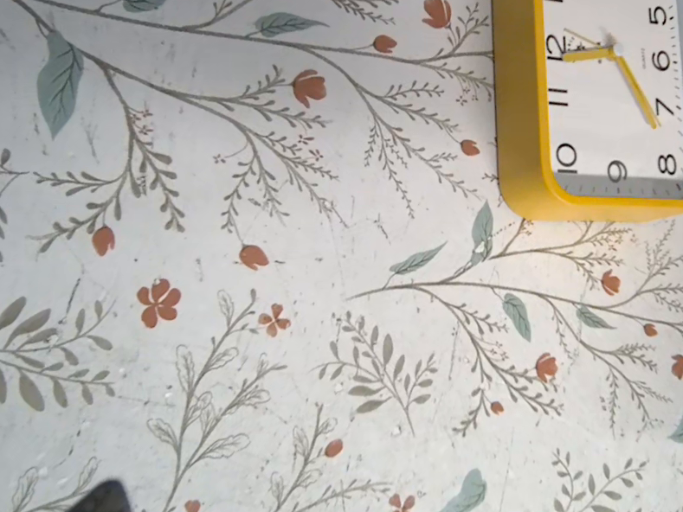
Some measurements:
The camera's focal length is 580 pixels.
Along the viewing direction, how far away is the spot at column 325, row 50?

10.3 inches

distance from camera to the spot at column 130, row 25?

9.8 inches

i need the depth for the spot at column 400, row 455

10.2 inches

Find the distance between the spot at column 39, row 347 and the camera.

9.5 inches

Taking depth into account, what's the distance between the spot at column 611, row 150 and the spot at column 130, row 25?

8.5 inches

